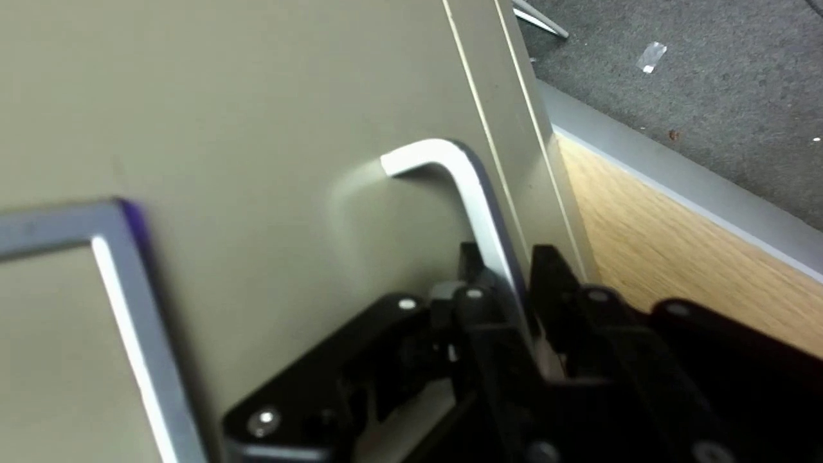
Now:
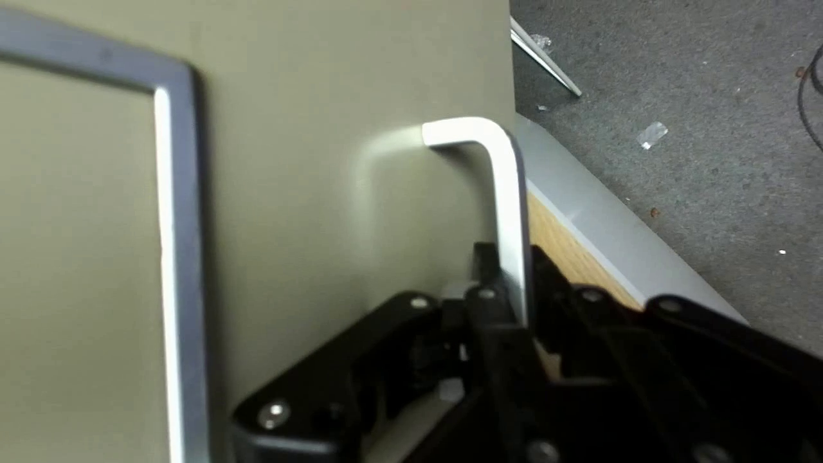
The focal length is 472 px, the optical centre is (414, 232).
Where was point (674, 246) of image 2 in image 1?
[702, 163]
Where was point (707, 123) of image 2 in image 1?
[706, 29]
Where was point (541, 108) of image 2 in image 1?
[531, 60]
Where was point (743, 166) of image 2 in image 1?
[754, 63]
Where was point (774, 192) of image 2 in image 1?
[793, 81]
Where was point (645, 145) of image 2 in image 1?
[647, 69]
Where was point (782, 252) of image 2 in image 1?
[816, 139]
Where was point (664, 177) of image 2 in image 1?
[674, 96]
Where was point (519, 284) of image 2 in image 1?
moved
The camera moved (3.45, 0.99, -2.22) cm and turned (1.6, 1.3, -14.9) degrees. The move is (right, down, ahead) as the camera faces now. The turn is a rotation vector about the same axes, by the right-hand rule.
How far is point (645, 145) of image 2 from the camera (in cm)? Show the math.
In image 1: (647, 69)
Lens distortion: small
Without the rotation = (647, 69) rotated by (-1.6, -1.3, 14.9) degrees = (664, 148)
Disparity in x = 664 - 645 = 19 px
Pixels from centre = 664 - 414 = 250 px
Depth = (focal length * move right - pixels from centre * move ahead) / disparity = (472 * 3.45 - 250 * (-2.22)) / 19 = (1628.4 - (-555)) / 19 = 2183.4 / 19 = 114.9 cm
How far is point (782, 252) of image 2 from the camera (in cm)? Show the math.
In image 1: (816, 139)
Lens distortion: small
Without the rotation = (816, 139) rotated by (-1.6, -1.3, 14.9) degrees = (806, 257)
Disparity in x = 806 - 782 = 24 px
Pixels from centre = 806 - 414 = 392 px
Depth = (focal length * move right - pixels from centre * move ahead) / disparity = (472 * 3.45 - 392 * (-2.22)) / 24 = (1628.4 - (-870.24)) / 24 = 2498.64 / 24 = 104.1 cm
